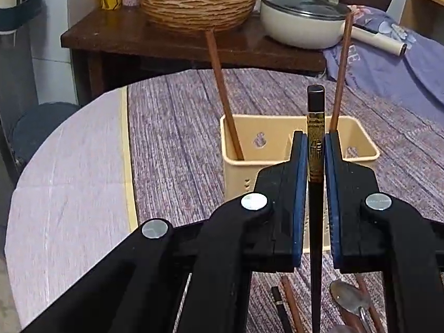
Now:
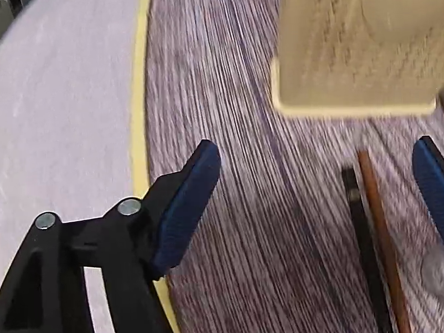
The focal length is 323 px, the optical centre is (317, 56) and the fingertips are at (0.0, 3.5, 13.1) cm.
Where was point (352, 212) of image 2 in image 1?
[279, 311]
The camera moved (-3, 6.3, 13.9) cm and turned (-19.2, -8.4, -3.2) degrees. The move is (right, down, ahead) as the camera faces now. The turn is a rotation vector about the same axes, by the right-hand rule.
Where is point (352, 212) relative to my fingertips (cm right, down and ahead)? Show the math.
In image 1: (279, 311)
Lens distortion: too large to triangulate
Depth by eye ≈ 18.1 cm
Right of the camera ≈ 2.1 cm
Down from the camera ≈ 9.6 cm
From the fingertips = (right, down, depth) - fingertips = (2.1, 9.6, 18.1) - (0.0, 3.5, 13.1) = (2.1, 6.1, 5.0) cm
Is that point where the fingertips would close? no
